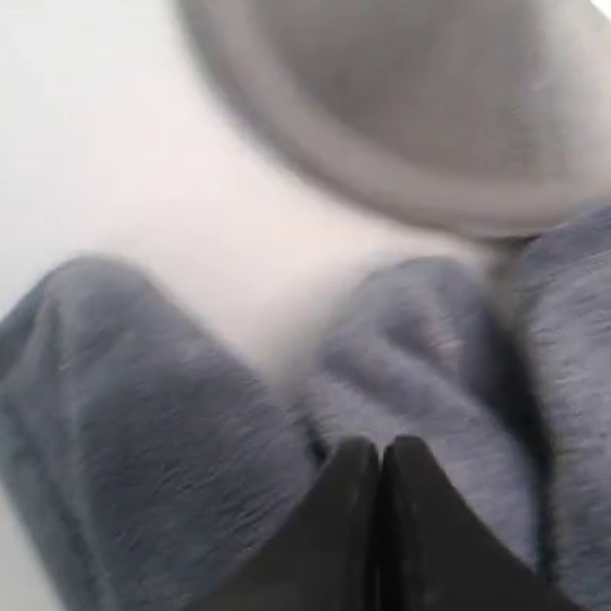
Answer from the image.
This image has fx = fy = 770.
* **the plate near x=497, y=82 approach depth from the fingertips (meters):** 0.18
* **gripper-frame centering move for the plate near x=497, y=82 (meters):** right: 0.05, up: 0.06
